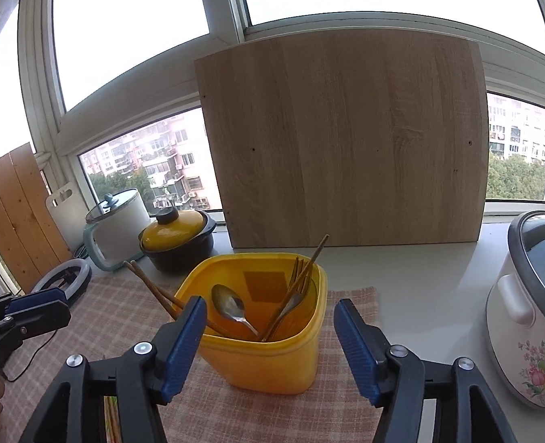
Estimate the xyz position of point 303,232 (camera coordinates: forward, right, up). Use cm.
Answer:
(49.3, 6.1, -2.1)

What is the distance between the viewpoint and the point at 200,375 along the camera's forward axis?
284mm

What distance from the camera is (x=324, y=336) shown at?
315 mm

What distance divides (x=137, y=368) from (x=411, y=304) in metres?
0.379

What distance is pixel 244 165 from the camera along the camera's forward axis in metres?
0.464

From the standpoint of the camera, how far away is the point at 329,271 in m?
0.433

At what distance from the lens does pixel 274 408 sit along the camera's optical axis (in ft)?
0.760

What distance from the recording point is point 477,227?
38.9 centimetres

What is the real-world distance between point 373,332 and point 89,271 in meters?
0.730

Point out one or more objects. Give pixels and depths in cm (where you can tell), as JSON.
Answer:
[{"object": "flowered rice cooker", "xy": [541, 317]}, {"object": "yellow tub", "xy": [266, 366], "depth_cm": 19.0}, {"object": "spoon", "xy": [230, 307], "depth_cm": 27.8}, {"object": "brass-coloured fork", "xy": [295, 289], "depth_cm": 25.5}]

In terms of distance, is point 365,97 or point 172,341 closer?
point 172,341

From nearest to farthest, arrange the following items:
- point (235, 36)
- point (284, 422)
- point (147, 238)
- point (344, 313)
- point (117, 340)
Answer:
point (344, 313) < point (284, 422) < point (117, 340) < point (235, 36) < point (147, 238)

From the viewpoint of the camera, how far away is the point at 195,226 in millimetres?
491

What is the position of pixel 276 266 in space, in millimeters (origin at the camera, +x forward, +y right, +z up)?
(270, 5, -49)

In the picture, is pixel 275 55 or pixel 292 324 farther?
pixel 275 55

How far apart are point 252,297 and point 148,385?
247mm

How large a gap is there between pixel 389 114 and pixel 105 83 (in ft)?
2.307

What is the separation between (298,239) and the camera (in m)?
0.503
